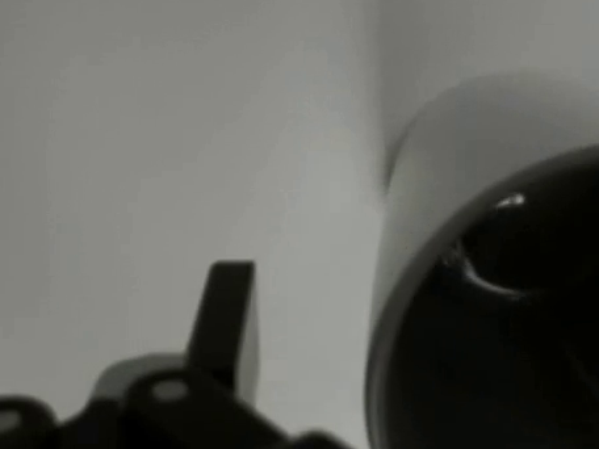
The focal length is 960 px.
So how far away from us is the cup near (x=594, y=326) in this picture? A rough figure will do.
10 in
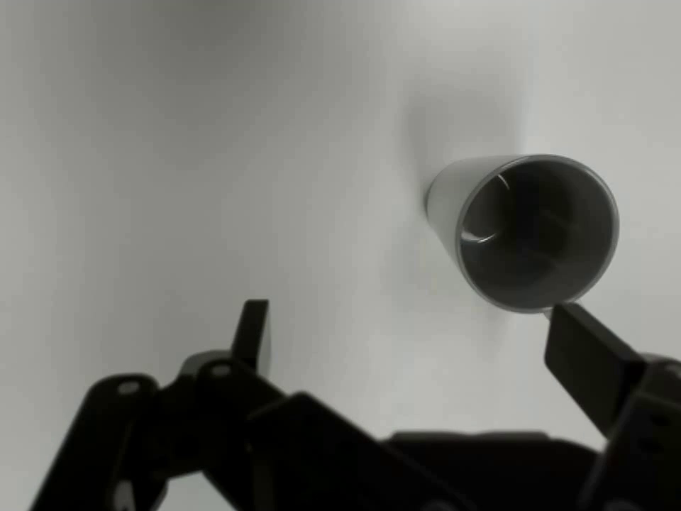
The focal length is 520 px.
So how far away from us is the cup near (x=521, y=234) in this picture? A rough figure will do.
15 in
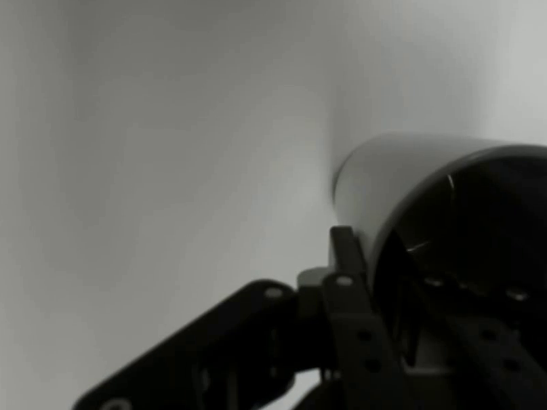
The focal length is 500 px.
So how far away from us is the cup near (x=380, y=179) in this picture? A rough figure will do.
7 in
